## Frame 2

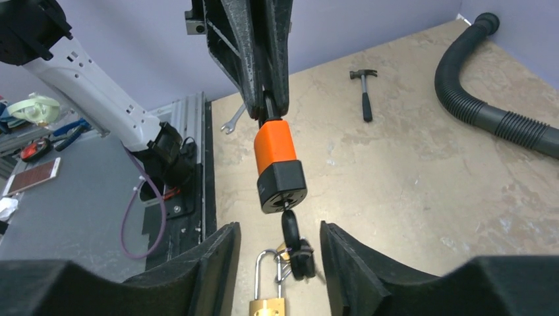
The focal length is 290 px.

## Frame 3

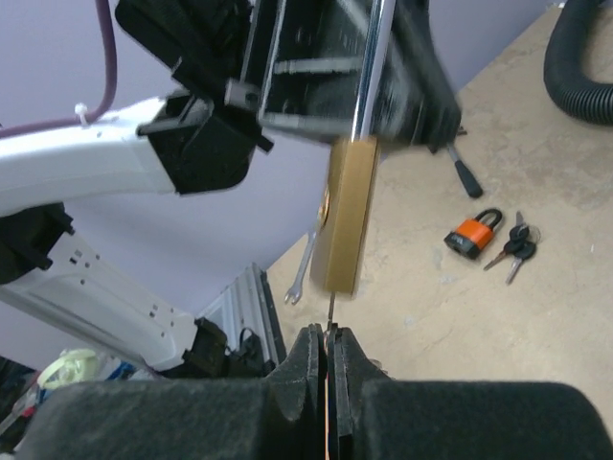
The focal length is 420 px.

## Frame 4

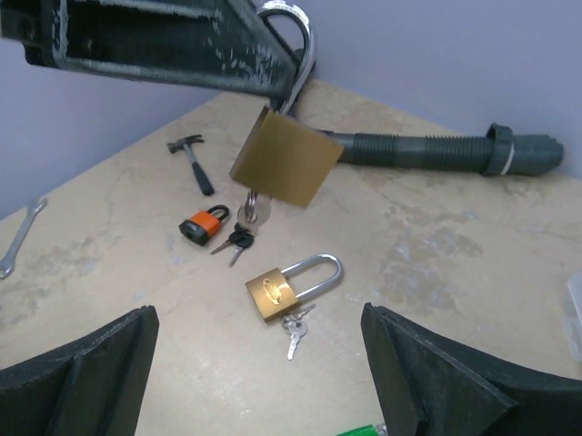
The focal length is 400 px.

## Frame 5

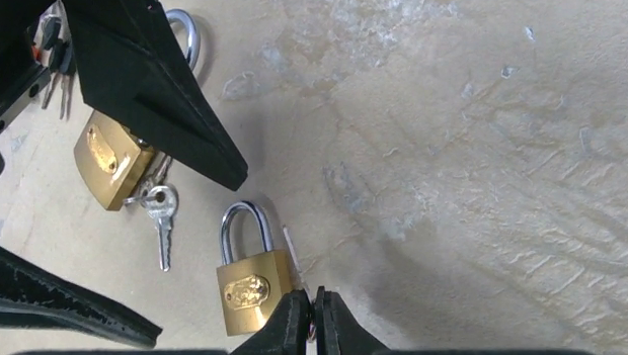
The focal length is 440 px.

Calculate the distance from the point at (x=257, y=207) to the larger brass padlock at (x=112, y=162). ~101 mm
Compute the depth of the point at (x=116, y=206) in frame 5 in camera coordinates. ~251 mm
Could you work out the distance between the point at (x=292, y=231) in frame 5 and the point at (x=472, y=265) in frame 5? ~76 mm
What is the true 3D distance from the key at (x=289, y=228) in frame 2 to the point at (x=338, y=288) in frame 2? ~53 mm
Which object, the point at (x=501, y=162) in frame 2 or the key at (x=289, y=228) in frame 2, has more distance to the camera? The point at (x=501, y=162) in frame 2
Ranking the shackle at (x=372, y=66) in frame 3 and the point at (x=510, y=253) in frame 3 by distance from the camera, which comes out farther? The point at (x=510, y=253) in frame 3
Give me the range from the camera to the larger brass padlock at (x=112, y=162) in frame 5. ~245 mm
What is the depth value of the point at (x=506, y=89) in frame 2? ~572 mm
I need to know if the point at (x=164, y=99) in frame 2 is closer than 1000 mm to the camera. Yes
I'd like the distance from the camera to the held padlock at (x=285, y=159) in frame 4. ~154 mm
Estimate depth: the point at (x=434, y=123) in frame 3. ~118 mm
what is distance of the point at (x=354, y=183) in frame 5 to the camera ~174 mm
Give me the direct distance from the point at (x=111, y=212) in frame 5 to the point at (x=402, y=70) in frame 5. ~196 mm
